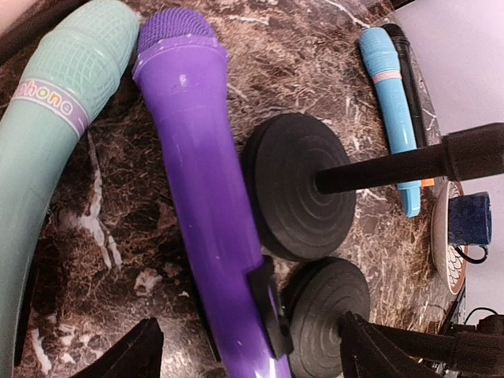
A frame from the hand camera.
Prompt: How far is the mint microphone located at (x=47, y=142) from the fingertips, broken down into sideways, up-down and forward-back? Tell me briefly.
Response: About 7.3 cm left, 7.1 cm up and 1.5 cm forward.

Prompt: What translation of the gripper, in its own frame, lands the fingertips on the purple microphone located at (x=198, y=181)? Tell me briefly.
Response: 2.2 cm left, 4.6 cm up and 3.8 cm forward, gripper frame.

